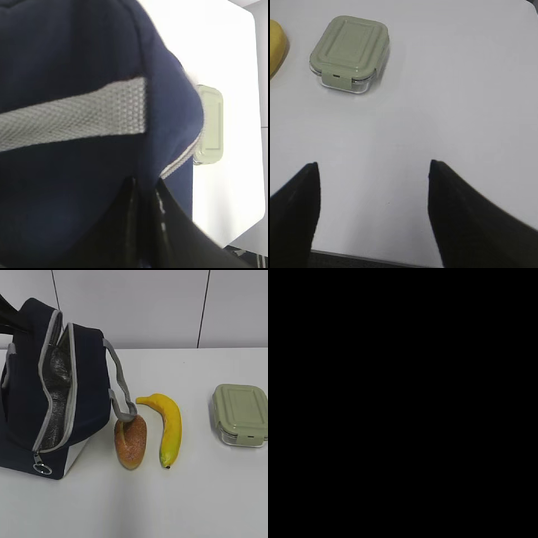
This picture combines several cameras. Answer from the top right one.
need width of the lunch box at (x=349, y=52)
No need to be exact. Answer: About 11 centimeters.
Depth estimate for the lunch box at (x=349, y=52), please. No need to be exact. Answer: Around 42 centimeters.
